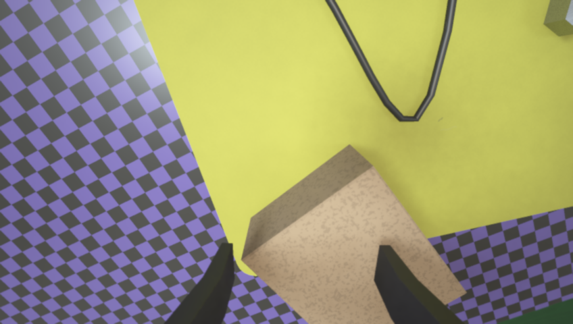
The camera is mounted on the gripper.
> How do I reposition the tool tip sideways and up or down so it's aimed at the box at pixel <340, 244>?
right 0.6 inches, up 0.1 inches
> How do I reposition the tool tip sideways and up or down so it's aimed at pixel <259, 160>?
left 0.9 inches, up 1.2 inches
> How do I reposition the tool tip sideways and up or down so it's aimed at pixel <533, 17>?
right 4.4 inches, up 4.1 inches
